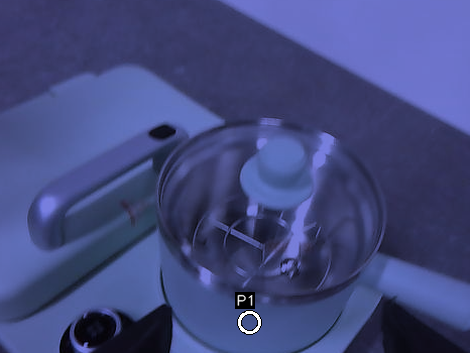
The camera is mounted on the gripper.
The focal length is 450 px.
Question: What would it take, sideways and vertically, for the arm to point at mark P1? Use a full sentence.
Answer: The alignment correction needed for mark P1 in the end effector's frame is 1.7 centimetres to the left and 9.8 centimetres down.

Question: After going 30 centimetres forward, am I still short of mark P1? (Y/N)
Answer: N.

